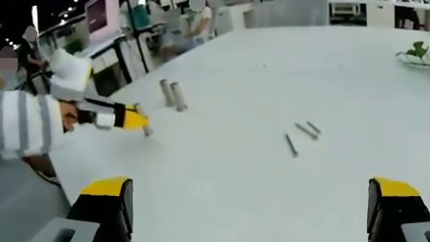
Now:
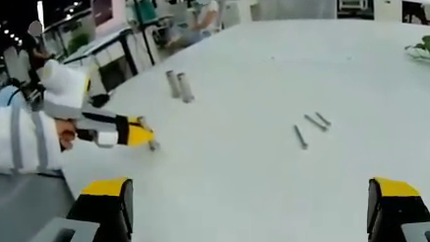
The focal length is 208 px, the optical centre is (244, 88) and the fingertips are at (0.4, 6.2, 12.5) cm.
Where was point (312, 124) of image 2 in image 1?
[303, 132]
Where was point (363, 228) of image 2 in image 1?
[362, 229]
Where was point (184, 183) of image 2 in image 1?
[179, 188]
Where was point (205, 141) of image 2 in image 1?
[199, 148]
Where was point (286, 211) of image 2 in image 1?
[280, 216]
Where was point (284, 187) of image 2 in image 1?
[277, 193]
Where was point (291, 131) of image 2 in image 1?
[283, 139]
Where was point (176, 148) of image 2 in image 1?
[171, 154]
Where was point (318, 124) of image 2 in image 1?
[309, 132]
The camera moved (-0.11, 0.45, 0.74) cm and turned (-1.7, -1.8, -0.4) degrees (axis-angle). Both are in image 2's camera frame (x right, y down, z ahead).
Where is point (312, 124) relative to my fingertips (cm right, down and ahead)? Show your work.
In image 1: (303, 132)
Lens distortion: small
Without the rotation = (303, 132) rotated by (1.7, 1.8, 0.4) degrees = (309, 126)
Disparity in x = 309 − 312 = -3 px, too small to triangulate
Depth ≈ 30.9 cm
Right of the camera ≈ 10.6 cm
Down from the camera ≈ 5.5 cm
Offset = (right, down, depth) − fingertips = (10.6, 5.5, 30.9) − (0.4, 6.2, 12.5) = (10.2, -0.7, 18.4) cm
If I closed now, would that point be between the fingertips? no
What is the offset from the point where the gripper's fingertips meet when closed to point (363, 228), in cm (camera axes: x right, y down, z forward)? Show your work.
In image 1: (362, 229)
Lens distortion: too large to triangulate
Depth ≈ 14.5 cm
Right of the camera ≈ 11.7 cm
Down from the camera ≈ 13.8 cm
Offset = (right, down, depth) − fingertips = (11.7, 13.8, 14.5) − (0.4, 6.2, 12.5) = (11.3, 7.6, 2.0) cm
If I closed now, would that point be between the fingertips? no
